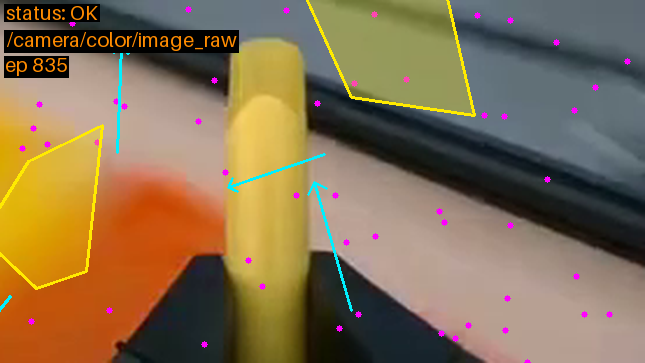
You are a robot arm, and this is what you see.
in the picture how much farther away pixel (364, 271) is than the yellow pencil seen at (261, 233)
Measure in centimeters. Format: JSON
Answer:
{"estimate_cm": 22.2}
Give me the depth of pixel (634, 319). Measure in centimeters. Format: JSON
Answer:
{"estimate_cm": 29.6}
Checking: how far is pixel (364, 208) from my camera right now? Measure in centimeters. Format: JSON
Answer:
{"estimate_cm": 34.4}
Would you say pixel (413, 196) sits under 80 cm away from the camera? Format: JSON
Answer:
{"estimate": true}
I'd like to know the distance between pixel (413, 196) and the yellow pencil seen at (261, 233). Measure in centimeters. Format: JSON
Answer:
{"estimate_cm": 25.4}
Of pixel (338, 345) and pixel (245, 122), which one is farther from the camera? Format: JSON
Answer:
{"estimate": "pixel (245, 122)"}
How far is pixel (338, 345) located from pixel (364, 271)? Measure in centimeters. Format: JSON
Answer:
{"estimate_cm": 23.9}
